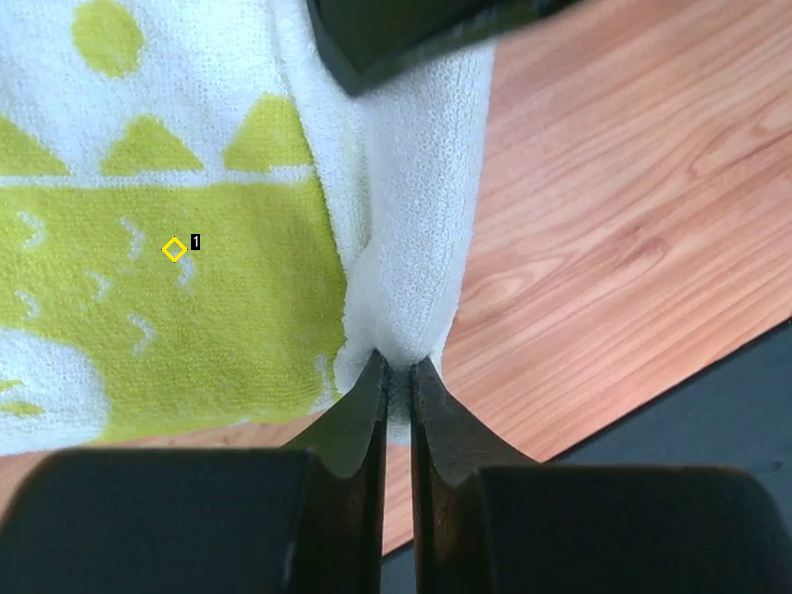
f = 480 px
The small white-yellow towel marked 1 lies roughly 74 mm from the fingertips.
